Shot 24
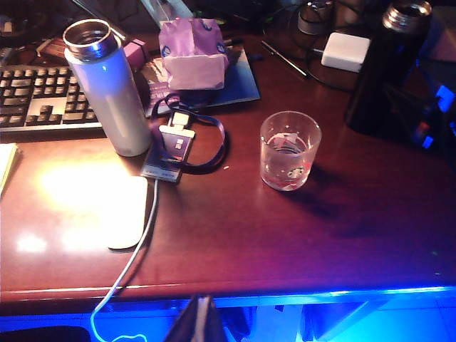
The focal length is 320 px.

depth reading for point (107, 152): 0.527 metres
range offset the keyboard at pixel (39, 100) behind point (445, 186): 0.080 metres
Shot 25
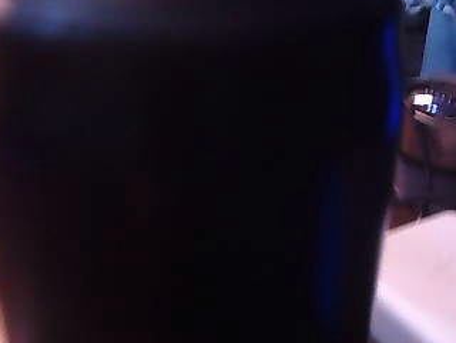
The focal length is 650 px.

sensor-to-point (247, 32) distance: 0.070 metres
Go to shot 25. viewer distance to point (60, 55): 0.070 metres
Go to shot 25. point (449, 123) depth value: 0.345 metres
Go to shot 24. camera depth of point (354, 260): 0.418 metres
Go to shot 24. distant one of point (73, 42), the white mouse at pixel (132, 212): the white mouse at pixel (132, 212)
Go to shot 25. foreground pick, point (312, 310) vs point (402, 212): point (312, 310)
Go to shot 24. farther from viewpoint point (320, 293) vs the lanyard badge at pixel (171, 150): the lanyard badge at pixel (171, 150)
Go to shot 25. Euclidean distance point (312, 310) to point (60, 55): 0.048 metres
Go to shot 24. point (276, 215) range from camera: 0.456 metres
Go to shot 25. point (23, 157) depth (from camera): 0.076 metres
